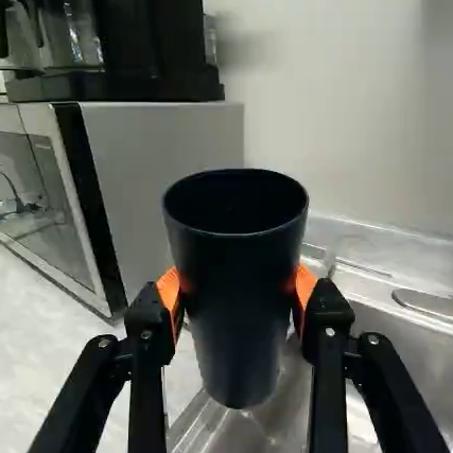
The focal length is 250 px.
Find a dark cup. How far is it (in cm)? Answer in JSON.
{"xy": [237, 278], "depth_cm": 11.0}
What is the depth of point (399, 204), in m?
0.490
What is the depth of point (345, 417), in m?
0.087
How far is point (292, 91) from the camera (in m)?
0.520
